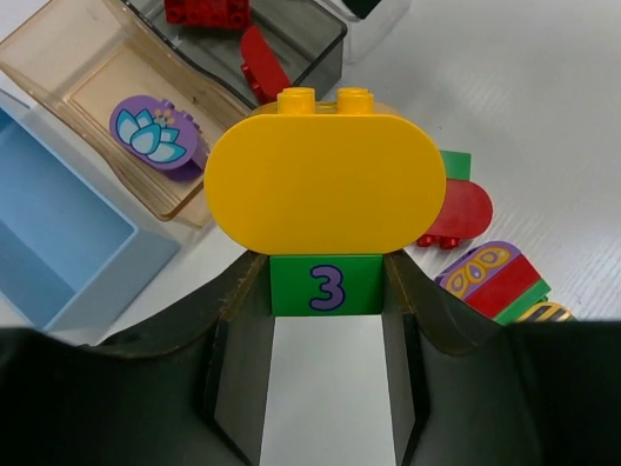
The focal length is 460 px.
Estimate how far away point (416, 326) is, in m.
0.080
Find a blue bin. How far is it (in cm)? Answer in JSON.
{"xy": [40, 218], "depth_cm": 32.0}
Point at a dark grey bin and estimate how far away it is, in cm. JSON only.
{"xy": [311, 24], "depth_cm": 32.7}
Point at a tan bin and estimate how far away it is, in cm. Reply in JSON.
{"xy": [75, 65], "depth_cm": 34.0}
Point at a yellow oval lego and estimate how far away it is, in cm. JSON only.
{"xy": [322, 182], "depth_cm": 11.9}
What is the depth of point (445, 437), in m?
0.062
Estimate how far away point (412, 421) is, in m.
0.080
